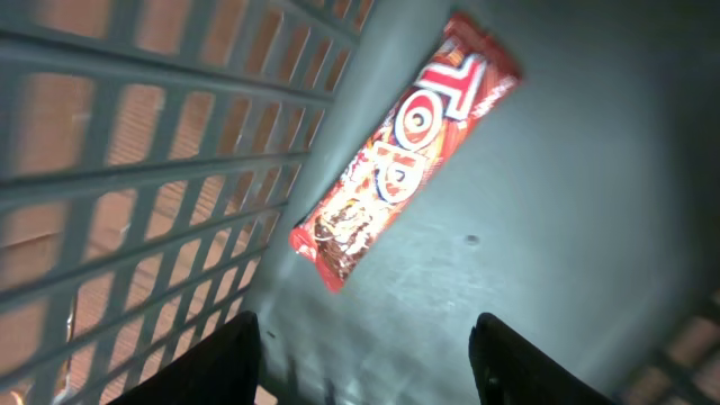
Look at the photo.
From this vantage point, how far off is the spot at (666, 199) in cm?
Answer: 19.7 cm
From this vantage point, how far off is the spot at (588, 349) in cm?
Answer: 22.7 cm
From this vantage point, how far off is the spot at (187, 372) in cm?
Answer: 6.3 cm
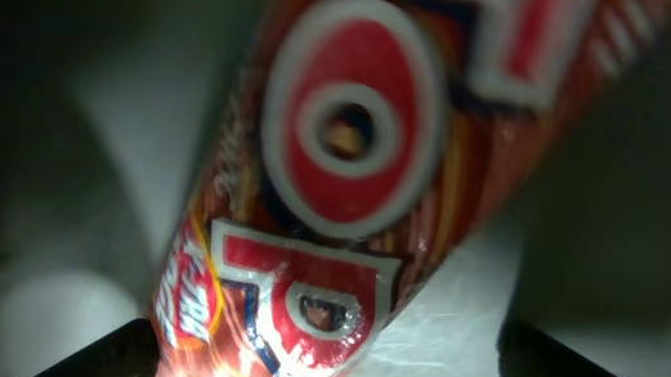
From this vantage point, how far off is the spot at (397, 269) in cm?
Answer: 8.2 cm
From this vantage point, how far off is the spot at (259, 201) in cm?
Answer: 8.2 cm
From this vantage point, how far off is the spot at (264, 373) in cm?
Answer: 9.1 cm
